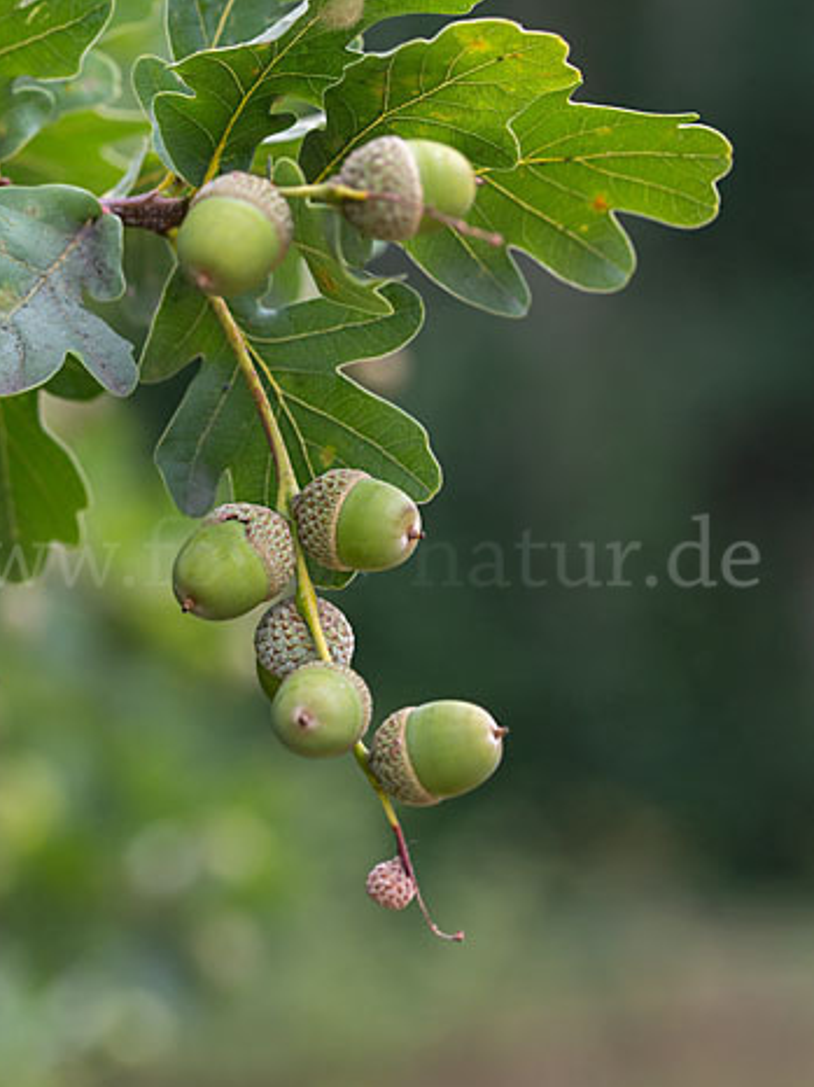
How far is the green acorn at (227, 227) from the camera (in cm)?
92.2
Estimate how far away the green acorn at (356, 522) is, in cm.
94.5
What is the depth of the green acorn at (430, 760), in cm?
92.9
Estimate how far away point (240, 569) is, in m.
0.942
